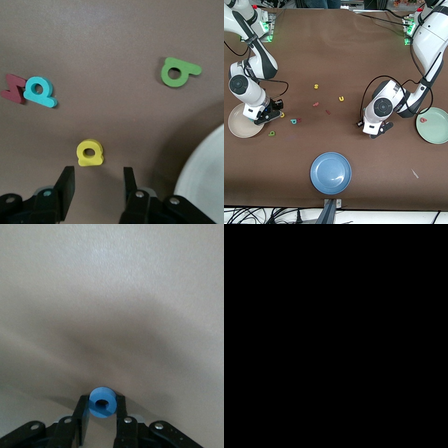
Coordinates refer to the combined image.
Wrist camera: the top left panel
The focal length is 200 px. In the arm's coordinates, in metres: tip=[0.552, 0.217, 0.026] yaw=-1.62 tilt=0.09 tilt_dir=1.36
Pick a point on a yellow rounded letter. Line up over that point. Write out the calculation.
Yellow rounded letter: at (90, 152)
Spot straight below the gripper: (104, 163)
Error right in the image: about -0.015 m
Error up in the image: about 0.010 m
Image right, in the arm's axes = (cos(yaw), sin(yaw)) = (cos(-1.62), sin(-1.62)) = (-0.049, -0.999)
Image up, in the arm's axes = (-sin(yaw), cos(yaw)) = (0.999, -0.049)
Move = error right * image right + error up * image up = -0.015 * (-0.049, -0.999) + 0.010 * (0.999, -0.049) = (0.011, 0.014) m
Goal = tip + move = (0.552, 0.217) + (0.011, 0.014) = (0.563, 0.231) m
Length of the move = sqrt(0.011^2 + 0.014^2) = 0.018 m
Lined up before moving (within 0.02 m)? 0.018 < 0.02, so yes
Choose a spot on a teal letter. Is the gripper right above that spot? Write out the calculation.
Teal letter: at (41, 92)
Spot straight below the gripper: (104, 163)
Error right in the image: about -0.062 m
Error up in the image: about 0.071 m
Image right, in the arm's axes = (cos(yaw), sin(yaw)) = (cos(-1.62), sin(-1.62)) = (-0.049, -0.999)
Image up, in the arm's axes = (-sin(yaw), cos(yaw)) = (0.999, -0.049)
Move = error right * image right + error up * image up = -0.062 * (-0.049, -0.999) + 0.071 * (0.999, -0.049) = (0.074, 0.058) m
Goal = tip + move = (0.552, 0.217) + (0.074, 0.058) = (0.626, 0.275) m
Length of the move = sqrt(0.074^2 + 0.058^2) = 0.094 m
Lined up (within 0.02 m)? 0.094 >= 0.02, so no
